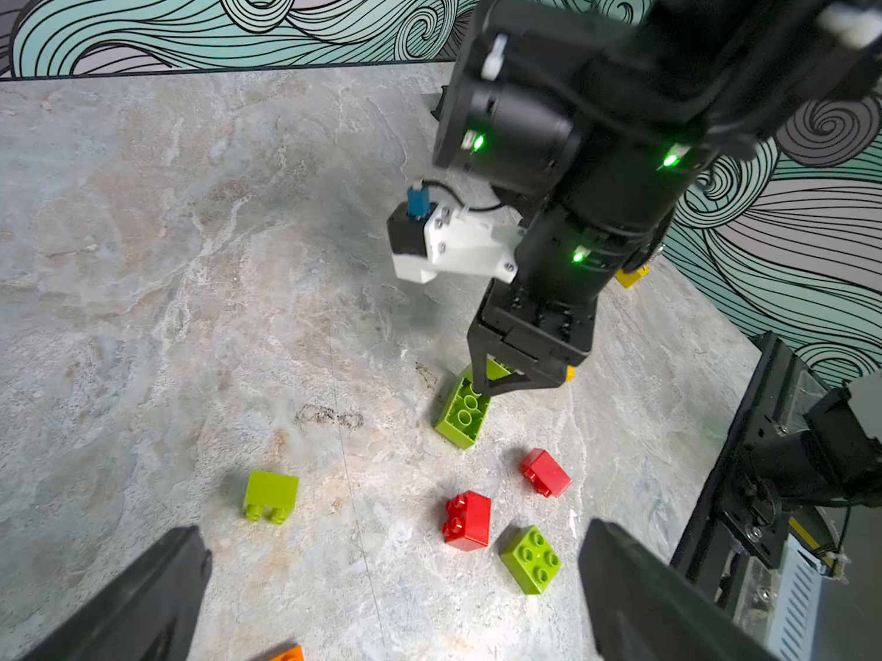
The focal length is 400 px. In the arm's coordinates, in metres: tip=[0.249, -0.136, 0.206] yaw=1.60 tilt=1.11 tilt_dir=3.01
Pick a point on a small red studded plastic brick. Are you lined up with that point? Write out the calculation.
Small red studded plastic brick: pixel (541, 470)
Spot straight below the gripper: (293, 589)
Error right in the picture ~ 0.192 m
Error up in the picture ~ 0.081 m
Picture right, in the arm's axes = (cos(yaw), sin(yaw)) = (cos(1.60), sin(1.60)) = (-0.029, 1.000)
Picture up, in the arm's axes = (-sin(yaw), cos(yaw)) = (-1.000, -0.029)
Move = error right * picture right + error up * picture up = 0.192 * (-0.029, 1.000) + 0.081 * (-1.000, -0.029) = (-0.087, 0.190) m
Target = tip + move = (0.249, -0.136) + (-0.087, 0.190) = (0.162, 0.054) m
Distance to move = sqrt((-0.087)**2 + 0.190**2) = 0.209 m
Lined up (within 0.02 m)? 0.209 >= 0.02, so no
